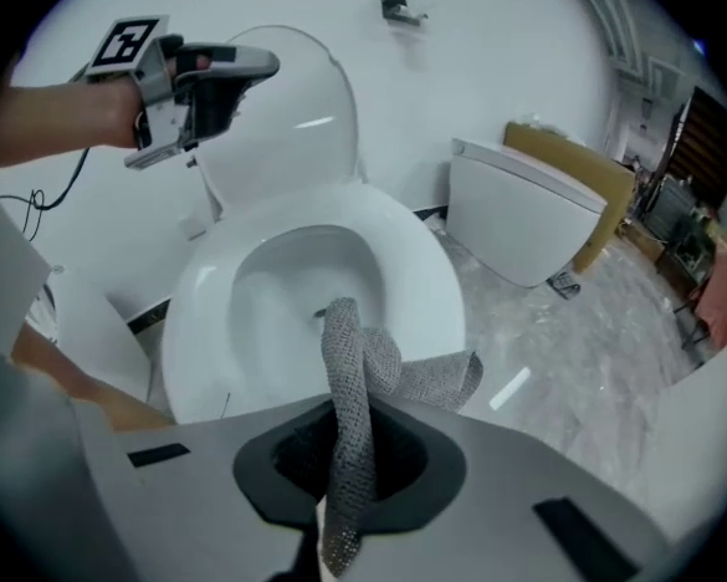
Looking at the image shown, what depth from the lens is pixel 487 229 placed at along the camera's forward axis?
75.7 cm

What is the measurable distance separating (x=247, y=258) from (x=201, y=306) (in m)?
0.129

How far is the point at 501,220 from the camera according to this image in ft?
2.203

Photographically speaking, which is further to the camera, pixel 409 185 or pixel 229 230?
pixel 409 185

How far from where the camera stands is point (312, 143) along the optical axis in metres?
0.351

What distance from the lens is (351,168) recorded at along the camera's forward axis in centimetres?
39.5

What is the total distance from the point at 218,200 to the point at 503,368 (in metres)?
0.919

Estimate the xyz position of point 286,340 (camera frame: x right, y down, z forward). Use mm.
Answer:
(-179, 113, 406)

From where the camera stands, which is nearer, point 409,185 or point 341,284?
point 341,284

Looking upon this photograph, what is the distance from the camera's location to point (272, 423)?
0.209 feet

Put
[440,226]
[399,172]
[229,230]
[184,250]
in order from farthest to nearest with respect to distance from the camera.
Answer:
[440,226]
[399,172]
[184,250]
[229,230]

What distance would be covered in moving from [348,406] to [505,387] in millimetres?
634

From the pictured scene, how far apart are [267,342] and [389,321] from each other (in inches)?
11.37

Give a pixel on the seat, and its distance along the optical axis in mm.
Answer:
(433,290), 174 mm

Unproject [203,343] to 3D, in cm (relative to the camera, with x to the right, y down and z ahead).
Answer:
(-17.5, 5.6, 16.2)

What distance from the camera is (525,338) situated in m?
0.562

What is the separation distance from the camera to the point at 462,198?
2.709 ft

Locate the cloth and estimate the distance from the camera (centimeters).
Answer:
(356, 383), 8.7 centimeters

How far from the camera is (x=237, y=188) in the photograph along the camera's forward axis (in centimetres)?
34.3
